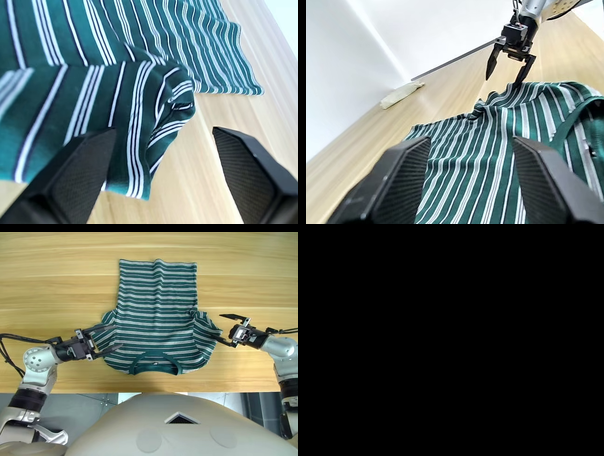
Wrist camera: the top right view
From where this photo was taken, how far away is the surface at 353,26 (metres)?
approximately 0.948 metres
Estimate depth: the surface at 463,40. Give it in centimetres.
approximately 94.5 centimetres
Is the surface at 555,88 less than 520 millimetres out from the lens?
yes
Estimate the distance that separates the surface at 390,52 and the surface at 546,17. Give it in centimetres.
approximately 92.7 centimetres
